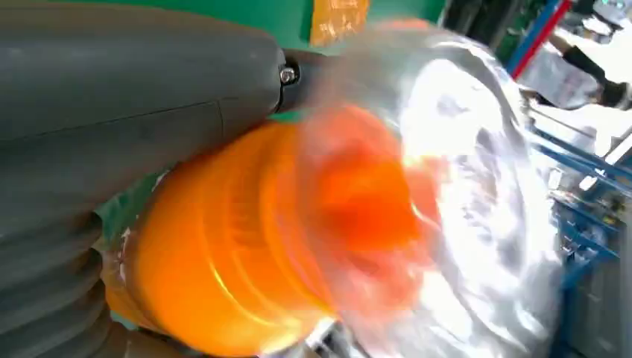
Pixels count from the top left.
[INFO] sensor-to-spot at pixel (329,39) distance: 40 centimeters
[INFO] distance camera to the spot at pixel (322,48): 40 centimeters
